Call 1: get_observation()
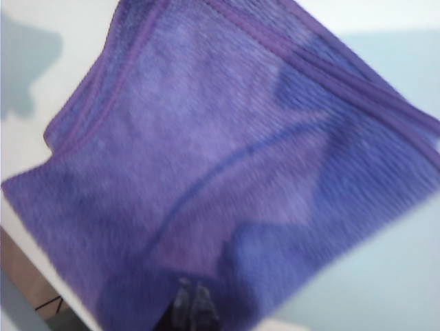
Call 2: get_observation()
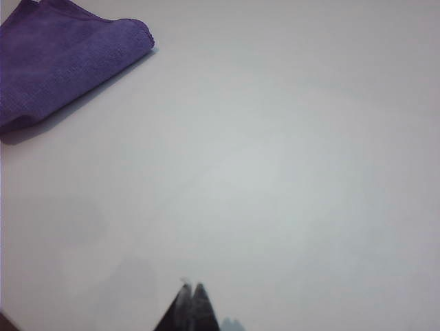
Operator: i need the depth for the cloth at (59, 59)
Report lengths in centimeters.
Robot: 23.4
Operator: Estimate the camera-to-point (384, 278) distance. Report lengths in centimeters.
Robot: 14.5
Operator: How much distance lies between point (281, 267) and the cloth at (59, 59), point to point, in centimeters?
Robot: 21.5
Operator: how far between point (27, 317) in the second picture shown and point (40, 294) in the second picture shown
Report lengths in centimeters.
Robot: 1.1
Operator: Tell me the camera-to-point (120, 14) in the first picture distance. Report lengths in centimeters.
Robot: 14.7
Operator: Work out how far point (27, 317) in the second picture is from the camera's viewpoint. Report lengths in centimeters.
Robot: 14.8
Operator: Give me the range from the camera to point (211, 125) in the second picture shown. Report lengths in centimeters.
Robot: 21.7
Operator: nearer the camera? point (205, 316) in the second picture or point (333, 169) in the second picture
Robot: point (205, 316) in the second picture
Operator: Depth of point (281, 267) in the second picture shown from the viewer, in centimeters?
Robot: 15.2
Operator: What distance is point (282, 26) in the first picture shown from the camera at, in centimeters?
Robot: 12.4
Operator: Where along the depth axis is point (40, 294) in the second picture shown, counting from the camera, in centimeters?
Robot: 15.5
